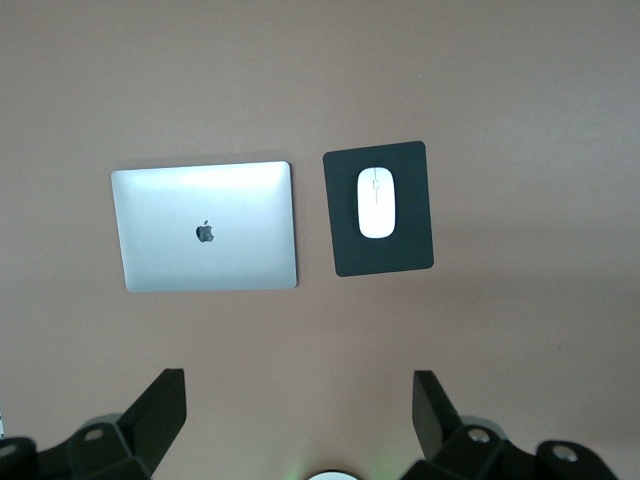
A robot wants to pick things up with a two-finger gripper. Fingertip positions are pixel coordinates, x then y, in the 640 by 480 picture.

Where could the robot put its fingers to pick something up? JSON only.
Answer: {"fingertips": [[351, 203], [398, 201]]}

